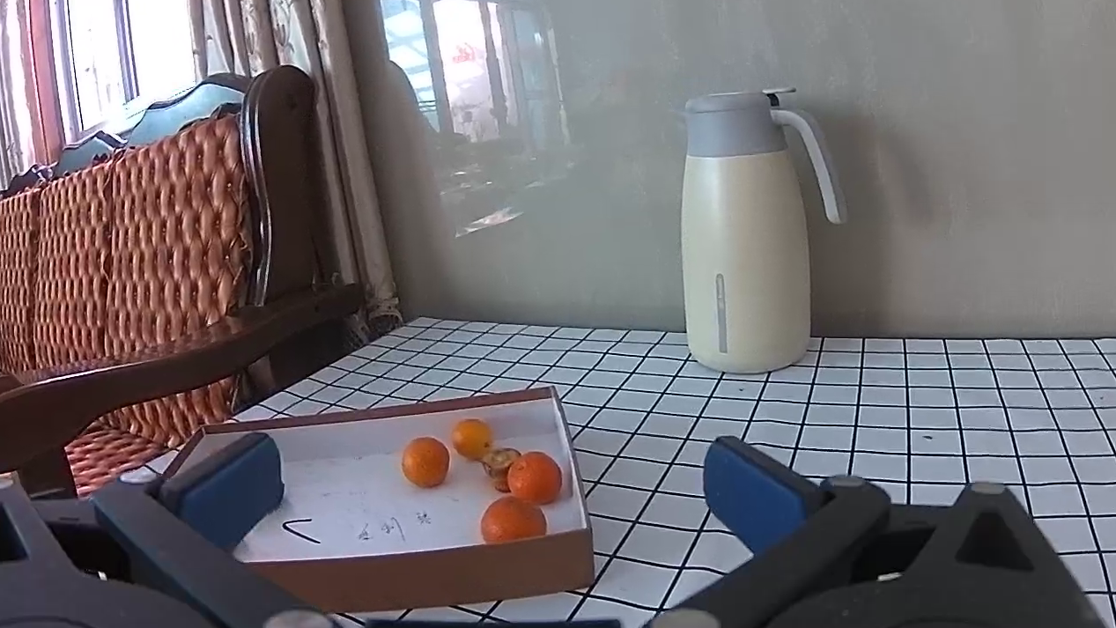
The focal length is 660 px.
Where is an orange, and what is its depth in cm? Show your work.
Position in the image: (507, 520)
Opposite edges: (481, 523), (543, 512)
Apparent size = √((543 - 481)² + (523 - 512)²) = 63 px
Real size ≈ 4.1 cm
Depth = focal length × real size / apparent size = 660 × 4.1 / 63 = 43.0 cm
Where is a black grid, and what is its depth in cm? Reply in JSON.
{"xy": [1026, 424], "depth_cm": 40.4}
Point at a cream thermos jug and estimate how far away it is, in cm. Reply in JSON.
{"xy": [742, 206], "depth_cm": 58.3}
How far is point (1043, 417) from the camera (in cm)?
40.3
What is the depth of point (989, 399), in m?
0.457
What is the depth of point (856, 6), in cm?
57.9
